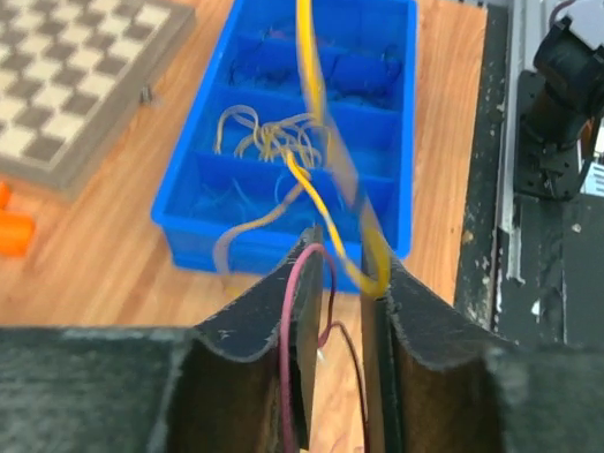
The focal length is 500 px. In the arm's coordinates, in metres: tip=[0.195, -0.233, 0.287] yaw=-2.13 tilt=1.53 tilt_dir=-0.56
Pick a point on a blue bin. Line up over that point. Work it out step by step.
Blue bin: at (223, 190)
Spot straight below the gripper: (313, 427)
Offset right in the picture ≈ -0.096 m
Offset up in the picture ≈ 0.203 m
Picture right, in the arm's axes = (cos(yaw), sin(yaw)) = (cos(-2.13), sin(-2.13)) = (-0.531, -0.848)
Picture up, in the arm's axes = (-sin(yaw), cos(yaw)) = (0.848, -0.531)
Move = offset right × picture right + offset up × picture up = -0.096 × (-0.531, -0.848) + 0.203 × (0.848, -0.531) = (0.223, -0.026) m
Target = tip + move = (0.195, -0.233) + (0.223, -0.026) = (0.418, -0.259) m
Distance to move = √(0.223² + (-0.026)²) = 0.225 m
Lined up before moving (within 0.02 m)? 0.225 ≥ 0.02, so no
